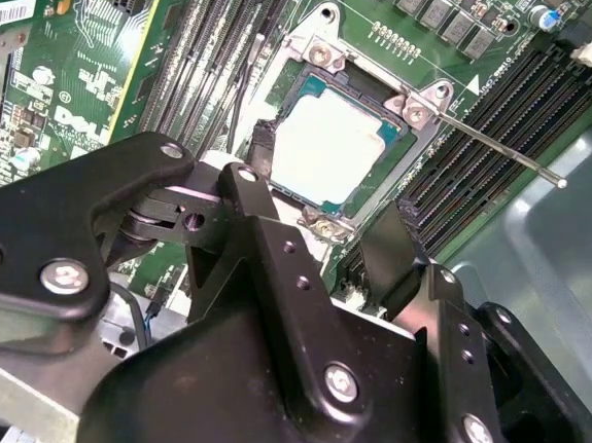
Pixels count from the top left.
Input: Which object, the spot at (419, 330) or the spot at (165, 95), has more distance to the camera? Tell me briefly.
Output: Looks like the spot at (165, 95).
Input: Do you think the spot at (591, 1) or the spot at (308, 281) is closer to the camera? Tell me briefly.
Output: The closer one is the spot at (308, 281).
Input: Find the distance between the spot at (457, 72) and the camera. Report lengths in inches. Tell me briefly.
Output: 6 inches.
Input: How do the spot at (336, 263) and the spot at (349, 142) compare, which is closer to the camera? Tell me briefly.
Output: Looks like the spot at (349, 142).
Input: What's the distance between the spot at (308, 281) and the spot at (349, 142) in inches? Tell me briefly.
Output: About 4 inches apart.
